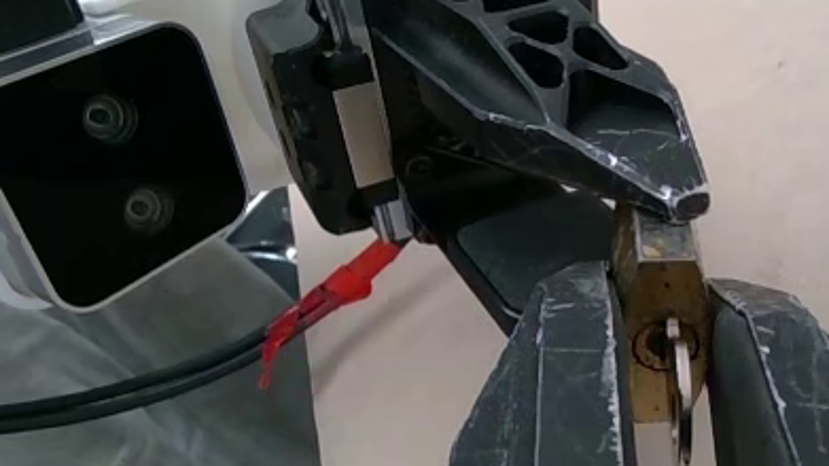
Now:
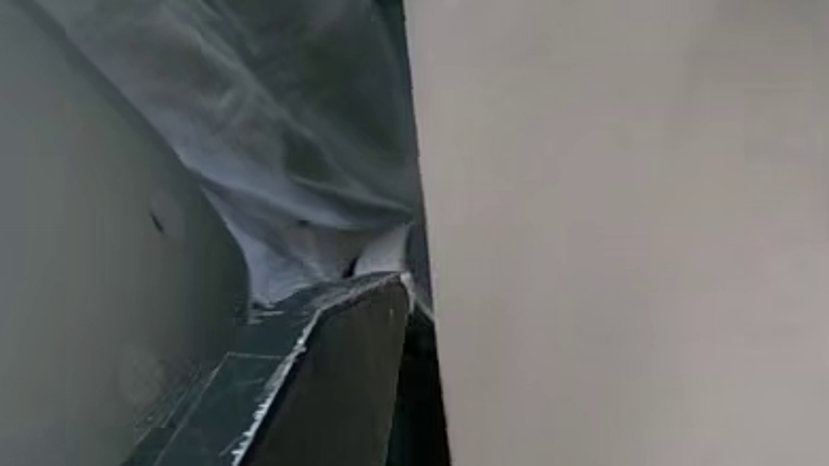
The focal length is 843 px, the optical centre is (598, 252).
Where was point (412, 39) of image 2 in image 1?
[313, 412]
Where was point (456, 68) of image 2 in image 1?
[371, 450]
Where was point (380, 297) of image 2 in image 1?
on the gripper
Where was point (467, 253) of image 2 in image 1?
out of view
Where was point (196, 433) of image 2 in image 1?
on the gripper
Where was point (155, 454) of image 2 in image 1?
on the gripper
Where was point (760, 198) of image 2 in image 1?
out of view
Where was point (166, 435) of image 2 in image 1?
on the gripper
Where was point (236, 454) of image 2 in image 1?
on the gripper
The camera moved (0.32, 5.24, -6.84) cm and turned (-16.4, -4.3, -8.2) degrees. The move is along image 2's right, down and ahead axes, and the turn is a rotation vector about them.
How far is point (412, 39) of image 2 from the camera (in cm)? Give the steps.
In image 1: (313, 412)
Lens distortion: small
With the camera's turn undone = (313, 412) rotated by (16.4, 4.3, 8.2) degrees = (381, 132)
Disparity in y = 132 − 39 = 93 px
Pixels from centre = 132 − 252 = -120 px
Depth = (focal length × move down − pixels from centre × move ahead) / disparity = (843 × 5.24 − (-120) × (-6.84)) / 93 = (4417.32 − 820.8) / 93 = 3596.52 / 93 = 38.7 cm
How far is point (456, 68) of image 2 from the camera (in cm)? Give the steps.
In image 1: (371, 450)
Lens distortion: small
With the camera's turn undone = (371, 450) rotated by (16.4, 4.3, 8.2) degrees = (434, 176)
Disparity in y = 176 − 68 = 108 px
Pixels from centre = 176 − 252 = -76 px
Depth = (focal length × move down − pixels from centre × move ahead) / disparity = (843 × 5.24 − (-76) × (-6.84)) / 108 = (4417.32 − 519.84) / 108 = 3897.48 / 108 = 36.1 cm
